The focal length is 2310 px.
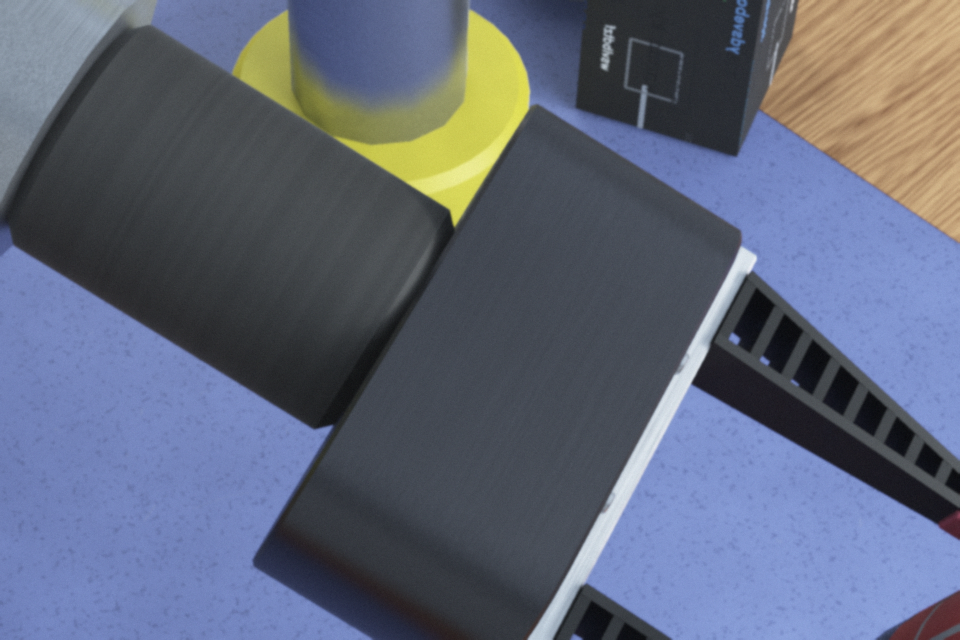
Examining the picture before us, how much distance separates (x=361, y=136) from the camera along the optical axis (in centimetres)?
82.5

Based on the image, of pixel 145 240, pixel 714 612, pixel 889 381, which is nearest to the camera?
pixel 145 240

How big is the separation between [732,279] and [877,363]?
347 millimetres

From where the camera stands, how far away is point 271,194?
441mm

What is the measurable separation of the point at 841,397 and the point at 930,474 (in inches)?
0.96

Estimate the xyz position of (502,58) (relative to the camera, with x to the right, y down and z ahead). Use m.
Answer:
(0.008, -0.097, 0.858)

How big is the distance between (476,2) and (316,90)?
0.431 feet

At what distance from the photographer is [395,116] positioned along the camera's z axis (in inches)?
32.21

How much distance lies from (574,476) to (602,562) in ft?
1.07

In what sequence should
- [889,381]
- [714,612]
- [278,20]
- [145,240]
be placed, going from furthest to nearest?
[278,20], [889,381], [714,612], [145,240]

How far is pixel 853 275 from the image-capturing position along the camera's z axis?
84.1 cm

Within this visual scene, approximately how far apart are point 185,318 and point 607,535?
0.09 metres

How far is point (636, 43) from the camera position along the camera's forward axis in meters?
0.85

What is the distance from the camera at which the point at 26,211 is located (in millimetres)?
444

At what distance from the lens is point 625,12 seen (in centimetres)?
84.3

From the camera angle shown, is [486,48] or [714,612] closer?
[714,612]

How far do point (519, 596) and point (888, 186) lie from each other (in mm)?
476

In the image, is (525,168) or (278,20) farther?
(278,20)

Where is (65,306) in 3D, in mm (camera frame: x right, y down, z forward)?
(-147, -5, 821)

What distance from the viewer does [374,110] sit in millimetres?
814

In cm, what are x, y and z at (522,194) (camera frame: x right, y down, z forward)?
(0.8, -2.5, 45.5)

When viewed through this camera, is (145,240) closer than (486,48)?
Yes

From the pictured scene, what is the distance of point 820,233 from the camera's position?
854mm
